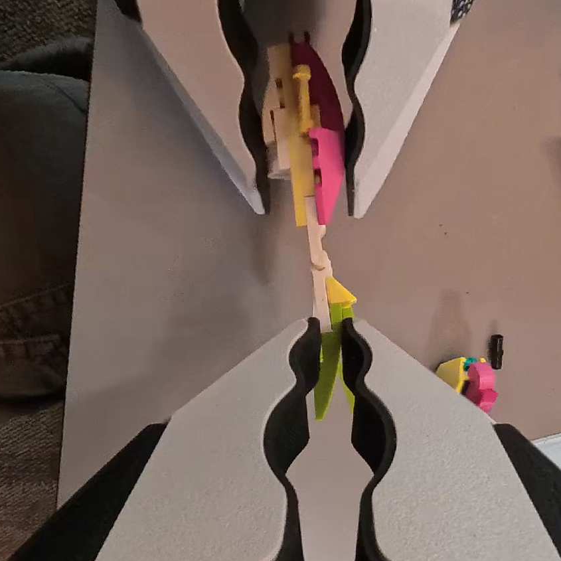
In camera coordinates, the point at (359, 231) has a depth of 8.1 in.
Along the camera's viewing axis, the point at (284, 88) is 6.2 in out.
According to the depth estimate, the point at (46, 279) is 9.7 in from the camera.
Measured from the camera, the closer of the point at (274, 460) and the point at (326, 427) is the point at (274, 460).
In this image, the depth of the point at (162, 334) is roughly 7.6 in.
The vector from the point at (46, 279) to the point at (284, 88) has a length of 5.7 in.
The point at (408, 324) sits 8.8 in from the camera.
